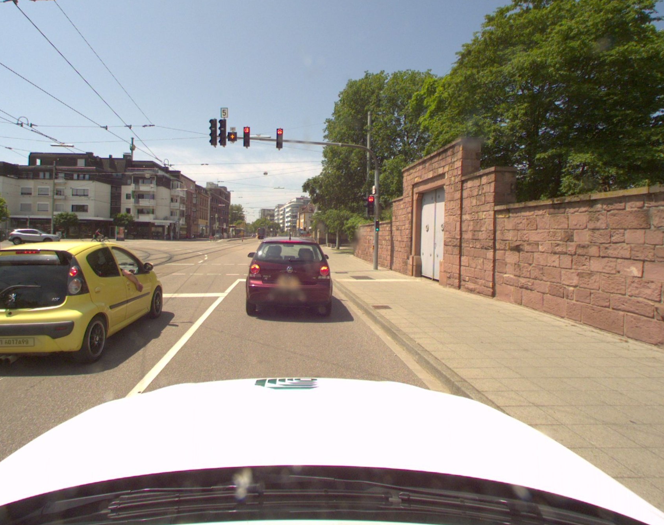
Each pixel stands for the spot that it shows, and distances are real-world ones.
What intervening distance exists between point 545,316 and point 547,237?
134cm

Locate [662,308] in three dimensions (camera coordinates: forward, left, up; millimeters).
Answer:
(5243, -3903, -516)

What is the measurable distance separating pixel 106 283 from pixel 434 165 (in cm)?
994

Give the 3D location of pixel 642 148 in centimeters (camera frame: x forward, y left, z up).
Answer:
(1354, -981, 370)

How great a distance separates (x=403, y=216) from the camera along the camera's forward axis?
1494 cm

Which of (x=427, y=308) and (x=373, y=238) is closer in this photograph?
(x=427, y=308)

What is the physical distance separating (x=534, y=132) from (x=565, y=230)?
11.7 metres

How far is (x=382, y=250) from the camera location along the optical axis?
18432 mm

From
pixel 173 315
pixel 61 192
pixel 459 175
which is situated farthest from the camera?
pixel 61 192

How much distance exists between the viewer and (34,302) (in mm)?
3978

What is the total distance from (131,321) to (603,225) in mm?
7073

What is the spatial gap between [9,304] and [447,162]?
1031 centimetres

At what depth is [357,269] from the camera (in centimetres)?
1683

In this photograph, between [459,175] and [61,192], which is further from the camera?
[61,192]

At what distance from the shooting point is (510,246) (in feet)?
27.3

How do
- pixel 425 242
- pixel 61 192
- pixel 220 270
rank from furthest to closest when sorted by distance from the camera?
pixel 61 192 → pixel 220 270 → pixel 425 242

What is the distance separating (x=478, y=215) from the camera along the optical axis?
945cm

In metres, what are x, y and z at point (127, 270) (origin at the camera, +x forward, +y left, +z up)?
(5.35, 3.06, -0.13)

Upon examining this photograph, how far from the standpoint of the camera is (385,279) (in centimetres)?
1277

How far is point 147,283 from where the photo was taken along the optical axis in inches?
239

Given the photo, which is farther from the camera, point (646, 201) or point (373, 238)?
point (373, 238)

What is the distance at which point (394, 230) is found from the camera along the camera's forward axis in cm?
1630

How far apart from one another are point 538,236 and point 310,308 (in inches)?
170
